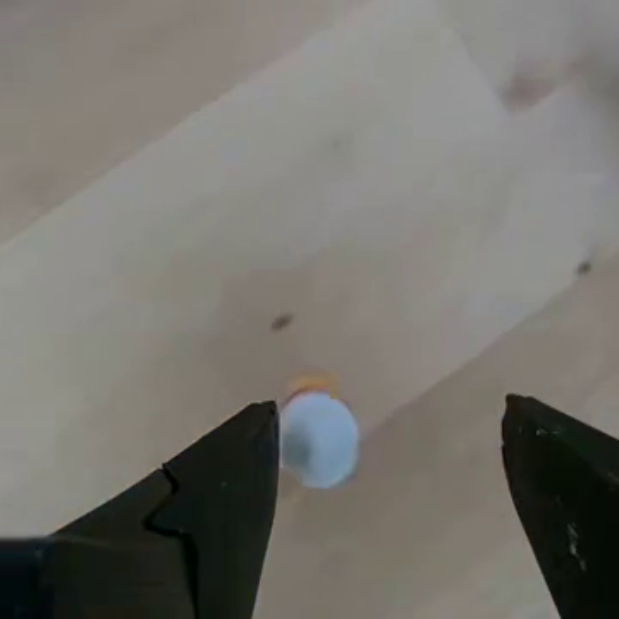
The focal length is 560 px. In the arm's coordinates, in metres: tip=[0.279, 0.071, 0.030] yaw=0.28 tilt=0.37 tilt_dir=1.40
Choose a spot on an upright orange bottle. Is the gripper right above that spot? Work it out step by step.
Upright orange bottle: at (317, 437)
Where the gripper would land: (350, 386)
Gap right in the picture ≈ -0.013 m
Gap up in the picture ≈ -0.007 m
Picture right, in the arm's axes = (cos(yaw), sin(yaw)) = (cos(0.28), sin(0.28)) = (0.961, 0.276)
Picture up, in the arm's axes = (-sin(yaw), cos(yaw)) = (-0.276, 0.961)
Move = gap right · picture right + gap up · picture up = -0.013 · (0.961, 0.276) + (-0.007) · (-0.276, 0.961) = (-0.011, -0.010) m
Target = tip + move = (0.279, 0.071) + (-0.011, -0.010) = (0.268, 0.061) m
Distance to move = √((-0.011)² + (-0.010)²) = 0.015 m
Lined up (within 0.02 m)? 0.015 < 0.02, so yes
